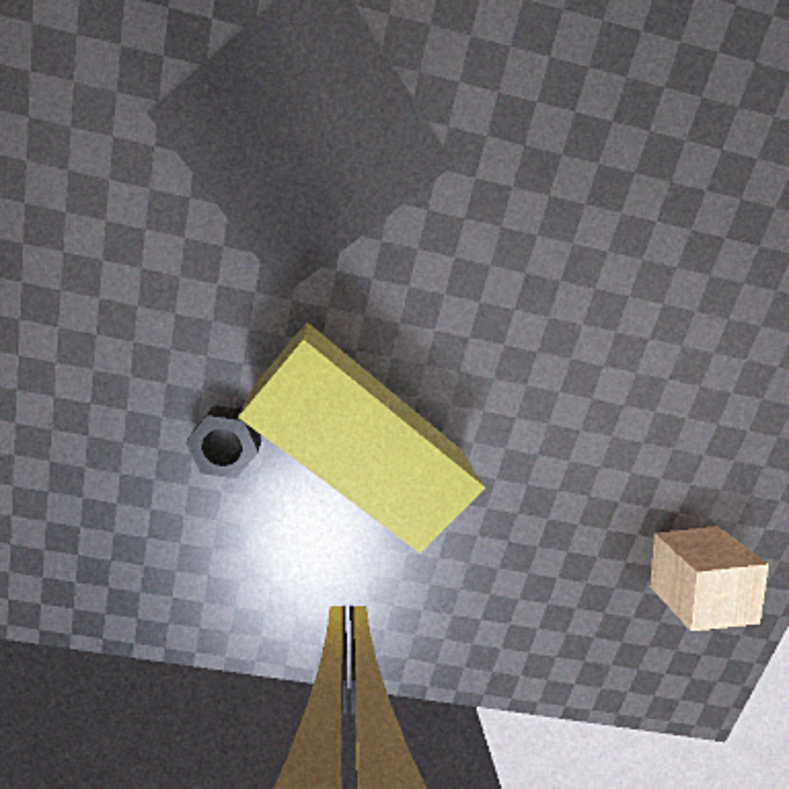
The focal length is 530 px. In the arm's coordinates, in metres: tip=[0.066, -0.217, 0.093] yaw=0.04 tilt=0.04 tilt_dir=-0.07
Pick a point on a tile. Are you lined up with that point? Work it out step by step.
Tile: at (303, 134)
Spot straight below the gripper: (339, 474)
Offset right in the picture ≈ -0.014 m
Offset up in the picture ≈ 0.150 m
Picture right, in the arm's axes = (cos(yaw), sin(yaw)) = (cos(0.04), sin(0.04)) = (0.999, 0.040)
Picture up, in the arm's axes = (-sin(yaw), cos(yaw)) = (-0.040, 0.999)
Move = offset right × picture right + offset up × picture up = -0.014 × (0.999, 0.040) + 0.150 × (-0.040, 0.999) = (-0.020, 0.149) m
Goal = tip + move = (0.066, -0.217) + (-0.020, 0.149) = (0.046, -0.068) m
Length of the move = √((-0.020)² + 0.149²) = 0.150 m
Lined up (within 0.02 m)? 0.150 ≥ 0.02, so no
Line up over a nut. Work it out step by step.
Nut: at (216, 457)
Spot straight below the gripper: (339, 474)
Offset right in the picture ≈ -0.064 m
Offset up in the picture ≈ -0.007 m (measured parallel to the ground, though from here the point appears above the landing spot)
Picture right, in the arm's axes = (cos(yaw), sin(yaw)) = (cos(0.04), sin(0.04)) = (0.999, 0.040)
Picture up, in the arm's axes = (-sin(yaw), cos(yaw)) = (-0.040, 0.999)
Move = offset right × picture right + offset up × picture up = -0.064 × (0.999, 0.040) + (-0.007) × (-0.040, 0.999) = (-0.064, -0.010) m
Goal = tip + move = (0.066, -0.217) + (-0.064, -0.010) = (0.002, -0.227) m
Length of the move = √((-0.064)² + (-0.010)²) = 0.065 m
Lined up to begin with (within 0.02 m)? 0.065 ≥ 0.02, so no
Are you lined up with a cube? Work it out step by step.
Cube: at (707, 578)
Spot straight below the gripper: (339, 474)
Offset right in the picture ≈ 0.193 m
Offset up in the picture ≈ -0.069 m
Picture right, in the arm's axes = (cos(yaw), sin(yaw)) = (cos(0.04), sin(0.04)) = (0.999, 0.040)
Picture up, in the arm's axes = (-sin(yaw), cos(yaw)) = (-0.040, 0.999)
Move = offset right × picture right + offset up × picture up = 0.193 × (0.999, 0.040) + (-0.069) × (-0.040, 0.999) = (0.196, -0.061) m
Goal = tip + move = (0.066, -0.217) + (0.196, -0.061) = (0.262, -0.278) m
Length of the move = √(0.196² + (-0.061)²) = 0.205 m
Lined up (within 0.02 m)? 0.205 ≥ 0.02, so no
